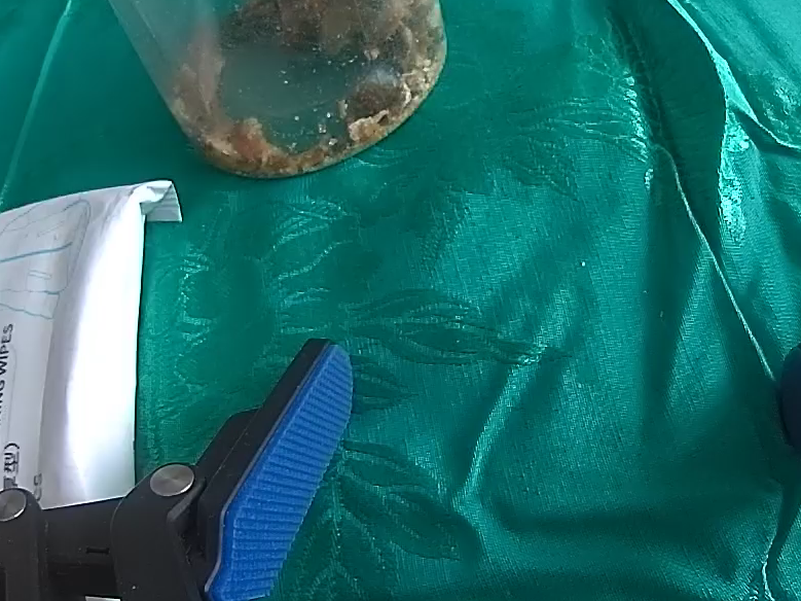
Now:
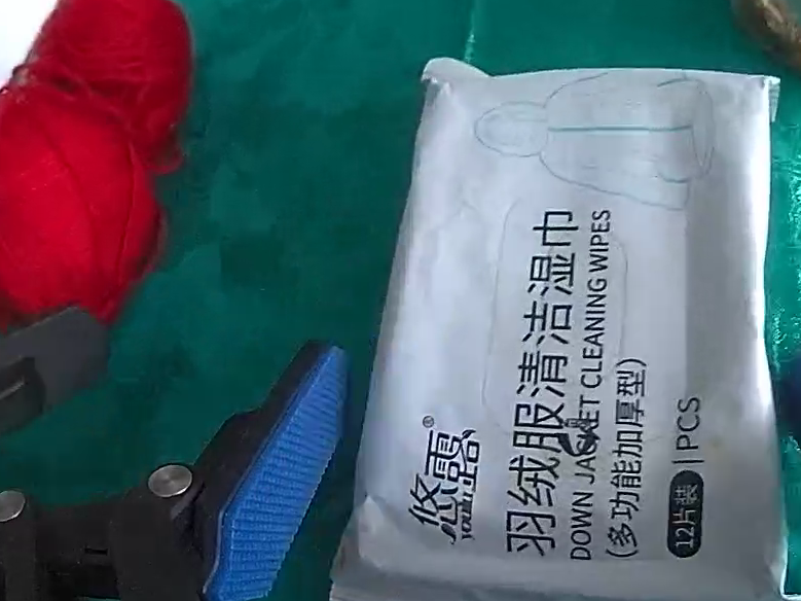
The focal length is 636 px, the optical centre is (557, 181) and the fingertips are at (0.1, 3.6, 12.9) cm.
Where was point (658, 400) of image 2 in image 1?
[24, 476]
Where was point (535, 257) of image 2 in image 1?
out of view
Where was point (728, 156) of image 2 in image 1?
[83, 266]
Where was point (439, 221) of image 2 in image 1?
out of view
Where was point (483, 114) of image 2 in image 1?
out of view
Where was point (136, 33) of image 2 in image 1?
out of view
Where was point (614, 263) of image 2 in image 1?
[10, 367]
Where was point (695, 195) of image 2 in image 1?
[60, 304]
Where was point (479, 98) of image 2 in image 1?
out of view
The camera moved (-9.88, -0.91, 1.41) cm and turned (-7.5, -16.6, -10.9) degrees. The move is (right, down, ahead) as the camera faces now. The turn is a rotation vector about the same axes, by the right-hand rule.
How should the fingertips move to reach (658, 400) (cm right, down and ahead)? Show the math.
Same point in image 1: (24, 476)
Lens distortion: too large to triangulate
Estimated depth ≈ 9.9 cm
Right of the camera ≈ 1.7 cm
Down from the camera ≈ 3.6 cm
Offset = (right, down, depth) − fingertips = (1.7, 3.6, 9.9) − (0.1, 3.6, 12.9) = (1.6, 0.0, -3.0) cm
Is that point where the fingertips would close? maybe
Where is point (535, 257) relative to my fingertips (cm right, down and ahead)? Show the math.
Same point in image 1: out of view, so can't triangulate
Estimated depth ≈ 11.6 cm
Right of the camera = (x − centre x) × depth / focal length = (535 − 557) × 11.6 / 636 = -0.4 cm
Down from the camera = (y − centre y) × depth / focal length = (257 − 181) × 11.6 / 636 = 1.4 cm
Offset = (right, down, depth) − fingertips = (-0.4, 1.4, 11.6) − (0.1, 3.6, 12.9) = (-0.5, -2.2, -1.3) cm
Is that point where the fingertips would close? no
